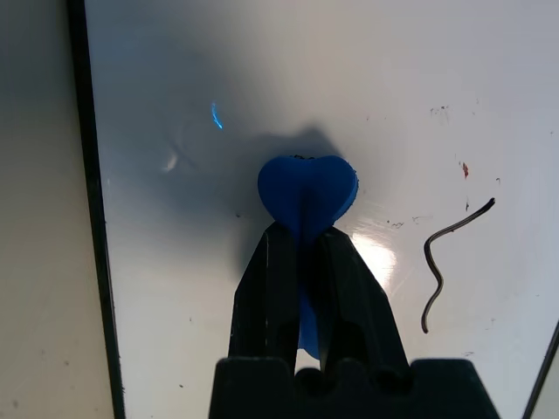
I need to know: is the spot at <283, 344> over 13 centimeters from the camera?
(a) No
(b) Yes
a
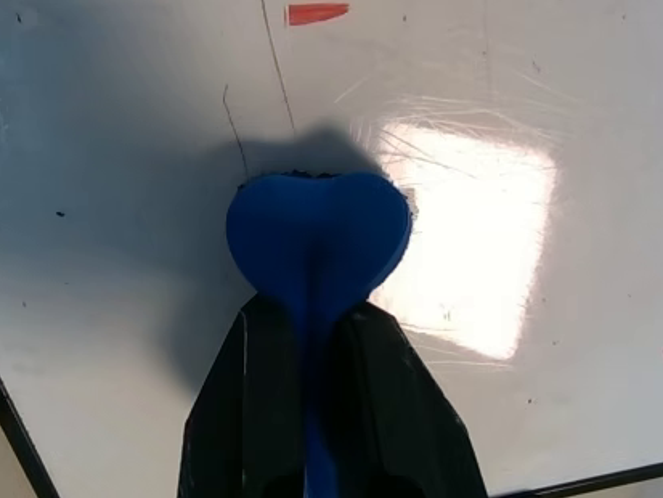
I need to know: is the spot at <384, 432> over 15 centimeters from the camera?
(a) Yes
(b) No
b
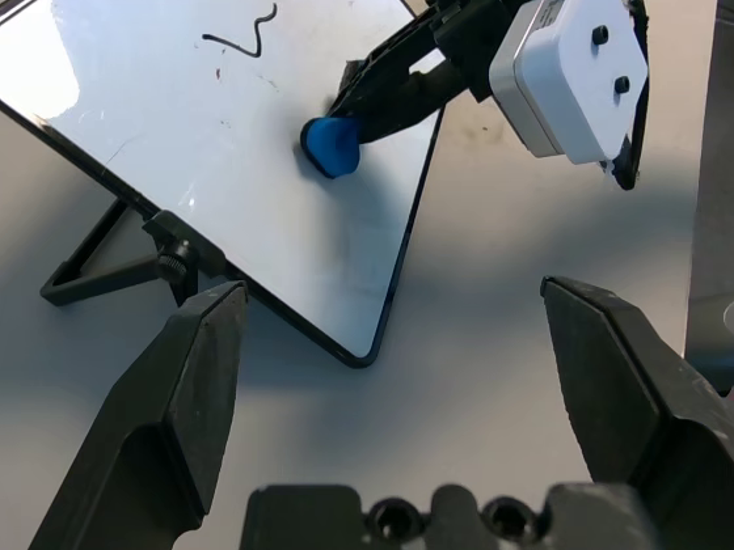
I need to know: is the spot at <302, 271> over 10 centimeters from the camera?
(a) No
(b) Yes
b
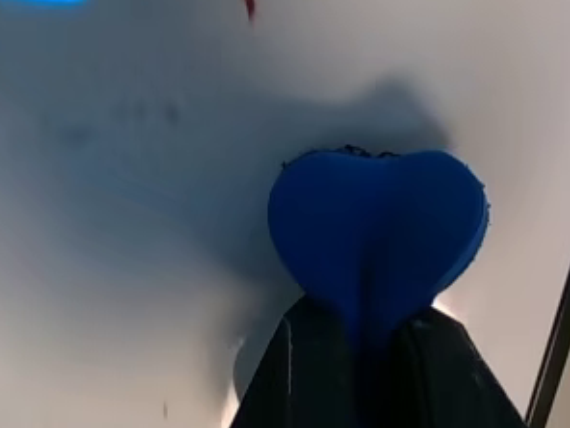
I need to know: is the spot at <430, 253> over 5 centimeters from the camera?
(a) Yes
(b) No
a
